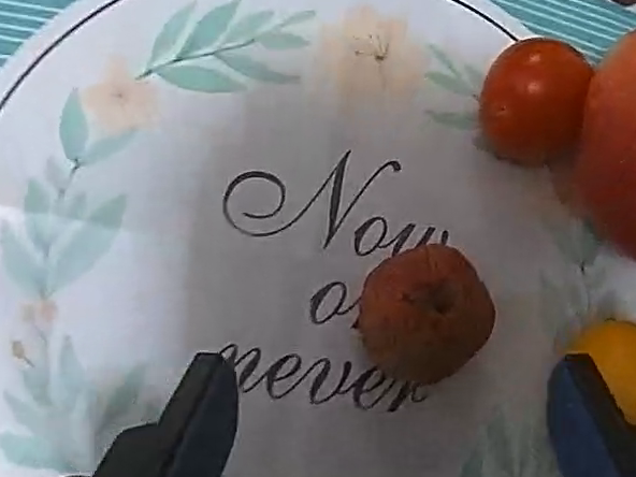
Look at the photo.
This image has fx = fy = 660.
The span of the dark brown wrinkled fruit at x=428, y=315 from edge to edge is 3 cm.
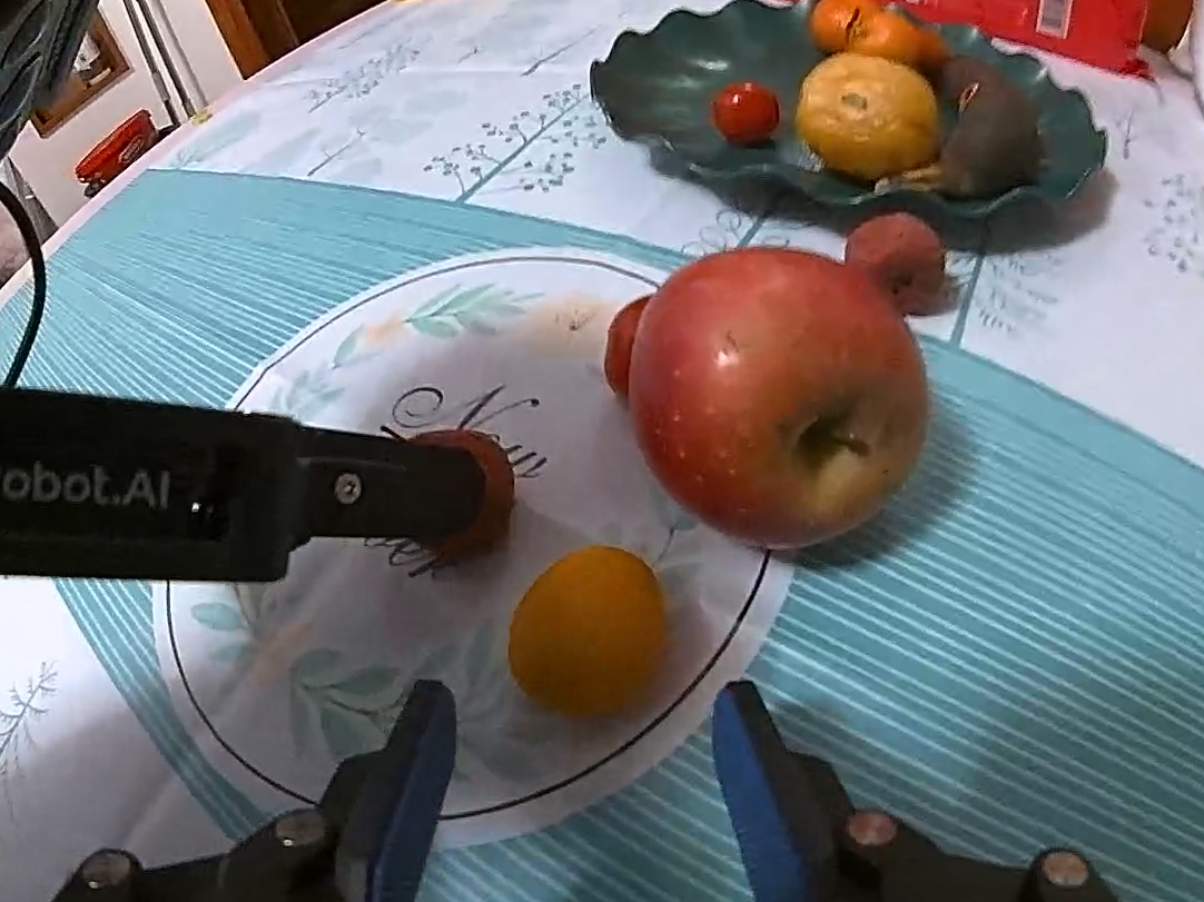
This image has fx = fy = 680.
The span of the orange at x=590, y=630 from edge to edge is 3 cm.
